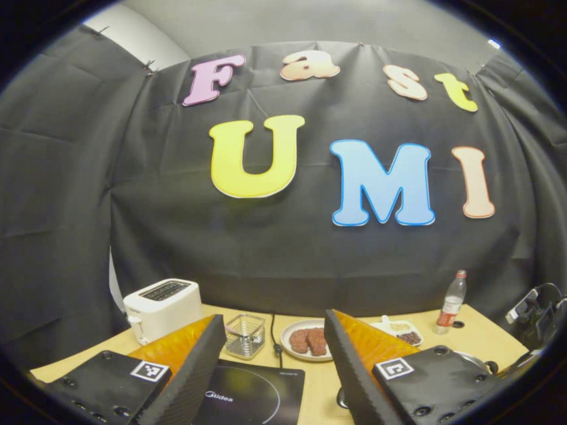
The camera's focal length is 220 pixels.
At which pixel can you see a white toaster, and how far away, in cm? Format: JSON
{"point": [161, 306], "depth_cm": 38}

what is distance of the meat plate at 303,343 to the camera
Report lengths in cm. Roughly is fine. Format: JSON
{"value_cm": 46}

